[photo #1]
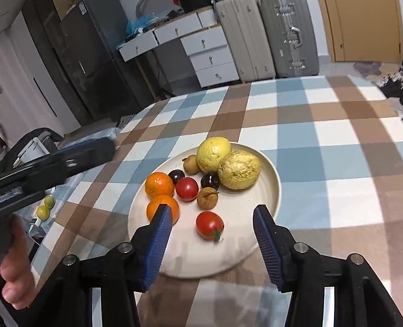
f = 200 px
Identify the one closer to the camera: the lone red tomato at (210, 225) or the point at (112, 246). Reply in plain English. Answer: The lone red tomato at (210, 225) is closer.
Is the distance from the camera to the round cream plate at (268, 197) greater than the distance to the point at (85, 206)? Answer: no
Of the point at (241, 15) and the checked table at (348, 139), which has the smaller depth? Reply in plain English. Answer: The checked table at (348, 139) is closer.
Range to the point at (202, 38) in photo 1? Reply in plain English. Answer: About 156.3 cm.
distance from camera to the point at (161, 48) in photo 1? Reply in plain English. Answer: Maybe 241.1 cm.
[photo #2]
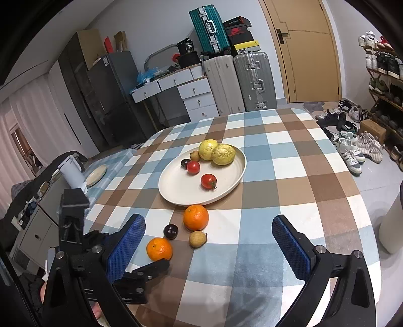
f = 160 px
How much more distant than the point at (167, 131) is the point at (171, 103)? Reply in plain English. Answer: Approximately 184.7 cm.
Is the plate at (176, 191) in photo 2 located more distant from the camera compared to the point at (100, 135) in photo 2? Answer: no
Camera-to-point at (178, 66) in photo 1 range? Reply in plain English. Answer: That's 253.0 cm.
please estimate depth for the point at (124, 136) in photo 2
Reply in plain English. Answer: The point at (124, 136) in photo 2 sits about 262.1 cm away.
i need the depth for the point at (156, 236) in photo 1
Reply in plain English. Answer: Depth: 9.4 cm.
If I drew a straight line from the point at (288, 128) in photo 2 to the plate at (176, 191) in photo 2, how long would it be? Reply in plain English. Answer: Looks like 41.2 cm.
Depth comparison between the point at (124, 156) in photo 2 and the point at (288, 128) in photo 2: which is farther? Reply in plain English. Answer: That's the point at (124, 156) in photo 2.
